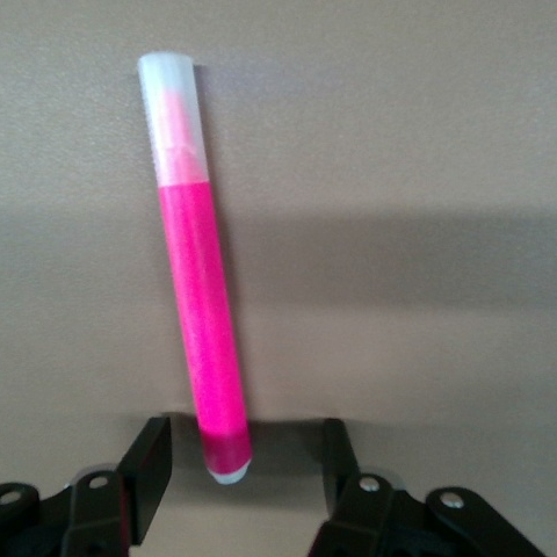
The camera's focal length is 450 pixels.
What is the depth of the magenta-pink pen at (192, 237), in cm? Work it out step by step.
Actual span ≈ 13.1 cm
Edges: (163, 52), (231, 483)
Span in pixels = √((231 - 163)² + (483 - 52)²) = 436 px
Depth = focal length · actual span / span in pixels = 450 · 13.1 / 436 = 13.5 cm
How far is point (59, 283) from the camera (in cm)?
14.9
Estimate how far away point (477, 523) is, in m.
0.098
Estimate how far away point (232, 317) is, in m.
0.147
